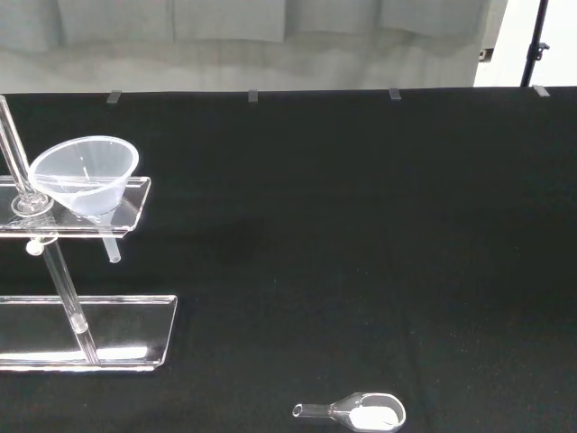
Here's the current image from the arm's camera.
Pixel 179,331 closer than the funnel @ 84,176? Format: JSON
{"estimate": false}
Can you tell how far pixel 521,279 is from the camera in cm? Format: JSON
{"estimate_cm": 69.1}
Estimate how far from the lens pixel 491,395 is. Answer in cm. Format: JSON
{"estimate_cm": 56.4}
Work out which of pixel 9,379 and pixel 444,221 is closer to the camera. Format: JSON
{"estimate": "pixel 9,379"}
Say which is nearer to the lens: pixel 224,180 or pixel 406,259. Format: JSON
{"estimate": "pixel 406,259"}
Now find how far pixel 444,221 is from pixel 521,279. Answer in cm. Format: JSON
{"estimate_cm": 13.1}
